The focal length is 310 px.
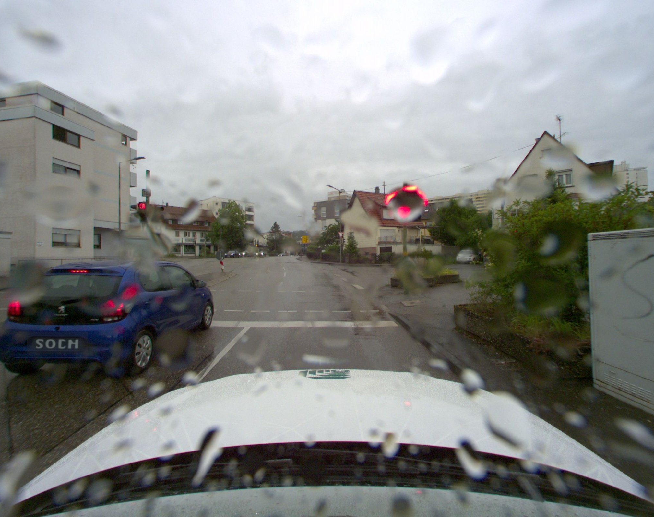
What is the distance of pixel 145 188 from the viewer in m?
10.2

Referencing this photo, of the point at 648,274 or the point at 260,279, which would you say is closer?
the point at 648,274

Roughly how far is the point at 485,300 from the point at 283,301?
6.07m

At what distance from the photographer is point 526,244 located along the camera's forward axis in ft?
13.4

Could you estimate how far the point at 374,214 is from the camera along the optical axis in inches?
1514

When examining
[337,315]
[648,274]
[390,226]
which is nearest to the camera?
[648,274]

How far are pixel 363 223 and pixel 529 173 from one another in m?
18.1

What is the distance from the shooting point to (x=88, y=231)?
93.1 feet

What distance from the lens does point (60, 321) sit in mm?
3802

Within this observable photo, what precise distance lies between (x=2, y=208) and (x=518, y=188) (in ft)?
140

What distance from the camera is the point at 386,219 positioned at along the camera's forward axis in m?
39.0

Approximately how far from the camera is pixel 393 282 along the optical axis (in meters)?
12.1

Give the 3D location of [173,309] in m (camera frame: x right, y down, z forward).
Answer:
(-2.35, 0.77, 4.80)

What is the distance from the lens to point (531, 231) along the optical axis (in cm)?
381

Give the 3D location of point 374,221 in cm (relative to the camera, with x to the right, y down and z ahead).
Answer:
(558, -436, 3746)

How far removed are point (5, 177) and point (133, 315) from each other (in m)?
31.7

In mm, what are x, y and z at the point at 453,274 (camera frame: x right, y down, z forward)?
(4922, 595, 12449)

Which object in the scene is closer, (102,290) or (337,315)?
(102,290)

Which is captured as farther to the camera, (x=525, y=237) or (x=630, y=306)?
(x=525, y=237)

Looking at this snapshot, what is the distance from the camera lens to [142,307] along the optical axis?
13.1 feet

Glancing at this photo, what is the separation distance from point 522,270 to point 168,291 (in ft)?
16.3

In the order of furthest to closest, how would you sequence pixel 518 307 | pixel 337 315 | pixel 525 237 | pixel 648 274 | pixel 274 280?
pixel 274 280
pixel 337 315
pixel 518 307
pixel 525 237
pixel 648 274

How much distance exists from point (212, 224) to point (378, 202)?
5050cm
